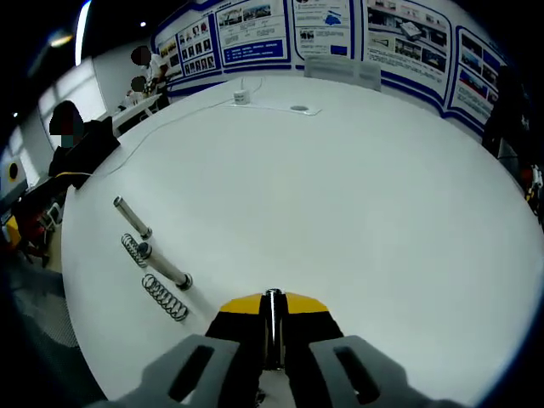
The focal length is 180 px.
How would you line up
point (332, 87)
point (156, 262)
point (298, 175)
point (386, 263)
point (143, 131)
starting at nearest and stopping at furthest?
point (156, 262)
point (386, 263)
point (298, 175)
point (143, 131)
point (332, 87)

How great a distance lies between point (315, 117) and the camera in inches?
13.05

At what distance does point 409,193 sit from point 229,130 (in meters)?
0.319

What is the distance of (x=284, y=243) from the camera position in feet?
0.497

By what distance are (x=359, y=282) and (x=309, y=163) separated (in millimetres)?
157

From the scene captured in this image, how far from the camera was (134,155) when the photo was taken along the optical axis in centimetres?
31.5

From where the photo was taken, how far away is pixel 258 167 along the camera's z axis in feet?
0.736

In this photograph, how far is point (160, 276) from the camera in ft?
0.438

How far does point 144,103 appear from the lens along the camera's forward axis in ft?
4.372

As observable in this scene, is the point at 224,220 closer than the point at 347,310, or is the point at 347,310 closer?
the point at 347,310

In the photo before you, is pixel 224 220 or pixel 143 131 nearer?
pixel 224 220

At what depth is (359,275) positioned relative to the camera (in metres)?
0.125

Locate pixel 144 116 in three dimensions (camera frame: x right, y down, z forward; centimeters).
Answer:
(-161.5, -116.4, 154.3)

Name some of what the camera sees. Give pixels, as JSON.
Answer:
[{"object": "thin metal pin", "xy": [272, 331]}]

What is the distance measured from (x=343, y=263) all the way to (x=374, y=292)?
0.121ft

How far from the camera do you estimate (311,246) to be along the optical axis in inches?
5.82

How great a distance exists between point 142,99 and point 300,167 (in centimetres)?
271.4

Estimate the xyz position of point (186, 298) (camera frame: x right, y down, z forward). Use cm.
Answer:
(-7.3, 7.3, 12.1)
